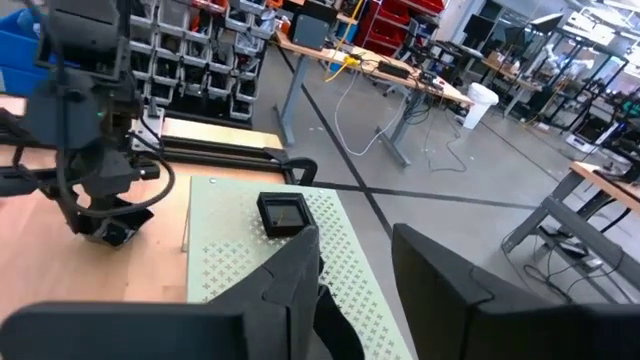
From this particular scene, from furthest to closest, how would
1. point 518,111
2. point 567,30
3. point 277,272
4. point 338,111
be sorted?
point 518,111, point 567,30, point 338,111, point 277,272

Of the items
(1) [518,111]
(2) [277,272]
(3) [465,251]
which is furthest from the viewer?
(1) [518,111]

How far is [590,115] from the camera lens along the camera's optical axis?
4.988 m

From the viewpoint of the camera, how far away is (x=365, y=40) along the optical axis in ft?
13.461

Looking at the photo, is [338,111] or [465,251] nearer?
[465,251]

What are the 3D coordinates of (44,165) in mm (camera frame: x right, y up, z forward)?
(-482, 28, 559)

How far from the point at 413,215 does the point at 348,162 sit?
2.203ft

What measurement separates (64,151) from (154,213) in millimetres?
255

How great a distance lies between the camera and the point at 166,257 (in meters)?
0.506

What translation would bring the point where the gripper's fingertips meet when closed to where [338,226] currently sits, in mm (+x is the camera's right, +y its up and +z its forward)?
(16, -48, 367)

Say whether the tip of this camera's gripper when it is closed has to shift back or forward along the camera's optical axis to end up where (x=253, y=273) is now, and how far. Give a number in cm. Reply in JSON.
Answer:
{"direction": "back", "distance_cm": 3.8}

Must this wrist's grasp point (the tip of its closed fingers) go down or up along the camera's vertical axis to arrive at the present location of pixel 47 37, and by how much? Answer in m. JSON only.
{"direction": "up", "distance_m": 0.175}

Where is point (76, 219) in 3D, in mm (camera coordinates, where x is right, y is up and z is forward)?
(-329, -51, 432)

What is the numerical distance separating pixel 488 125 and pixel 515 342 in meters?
5.829

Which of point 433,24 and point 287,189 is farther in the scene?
point 433,24

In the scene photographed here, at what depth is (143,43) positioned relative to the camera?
6.150 ft

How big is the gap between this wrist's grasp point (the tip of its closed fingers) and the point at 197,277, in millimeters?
274

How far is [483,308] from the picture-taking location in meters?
0.056

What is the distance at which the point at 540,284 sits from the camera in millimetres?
2224

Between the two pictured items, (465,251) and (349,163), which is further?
(349,163)

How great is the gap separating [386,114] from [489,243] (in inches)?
79.58

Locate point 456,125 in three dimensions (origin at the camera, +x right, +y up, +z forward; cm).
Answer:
(190.2, 78.4, 449.9)

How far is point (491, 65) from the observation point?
16.631ft

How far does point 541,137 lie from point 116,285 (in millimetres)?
6520

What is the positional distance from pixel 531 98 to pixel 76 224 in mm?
6502

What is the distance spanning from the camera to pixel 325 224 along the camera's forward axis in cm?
47.0

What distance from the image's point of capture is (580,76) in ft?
16.048
